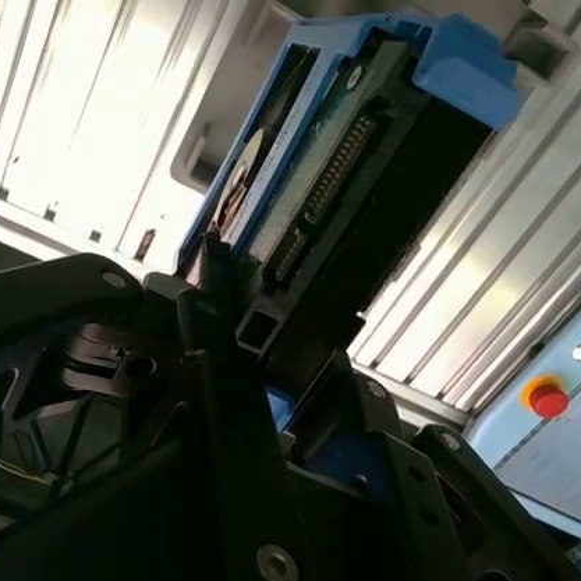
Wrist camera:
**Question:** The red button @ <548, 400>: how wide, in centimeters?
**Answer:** Approximately 3.0 cm.

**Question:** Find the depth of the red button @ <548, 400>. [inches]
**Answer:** Somewhere near 18.8 in.

